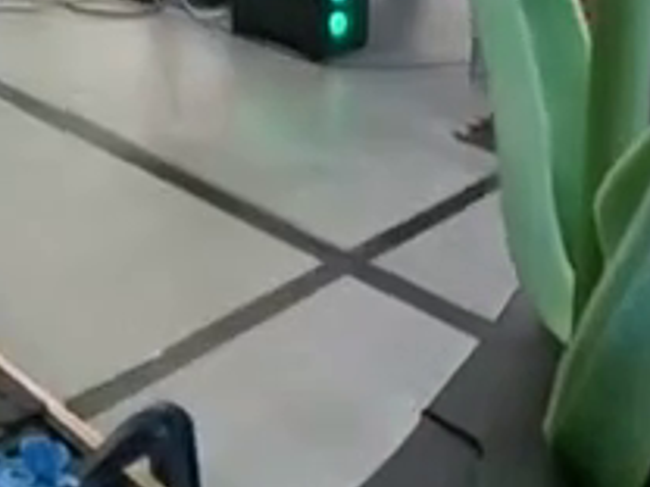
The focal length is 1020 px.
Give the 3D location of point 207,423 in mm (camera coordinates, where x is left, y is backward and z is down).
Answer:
(216, -2024, 340)

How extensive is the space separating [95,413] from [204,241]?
2.160 feet

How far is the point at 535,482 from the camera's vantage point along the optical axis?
2.57 inches

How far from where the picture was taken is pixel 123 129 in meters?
3.173

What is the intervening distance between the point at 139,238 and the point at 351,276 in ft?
1.815

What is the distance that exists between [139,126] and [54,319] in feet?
3.347

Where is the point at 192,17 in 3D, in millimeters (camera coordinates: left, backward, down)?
(512, -4061, -896)

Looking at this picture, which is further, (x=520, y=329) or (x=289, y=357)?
(x=289, y=357)

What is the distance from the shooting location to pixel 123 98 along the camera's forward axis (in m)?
3.386

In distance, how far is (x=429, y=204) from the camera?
2.752 metres

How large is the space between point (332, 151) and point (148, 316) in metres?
0.934

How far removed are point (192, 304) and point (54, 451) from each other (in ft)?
5.923

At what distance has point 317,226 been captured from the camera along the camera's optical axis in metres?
2.659

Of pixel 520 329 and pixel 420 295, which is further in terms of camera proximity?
pixel 420 295

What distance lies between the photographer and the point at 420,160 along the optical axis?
2.979 meters

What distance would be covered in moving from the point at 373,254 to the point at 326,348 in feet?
1.305

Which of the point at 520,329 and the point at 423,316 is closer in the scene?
the point at 520,329

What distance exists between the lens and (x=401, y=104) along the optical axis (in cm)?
334.5

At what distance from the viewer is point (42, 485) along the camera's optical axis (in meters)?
0.556

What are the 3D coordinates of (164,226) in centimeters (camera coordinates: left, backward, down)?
(39.8, -266.7, -4.8)

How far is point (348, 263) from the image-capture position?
2.505 meters
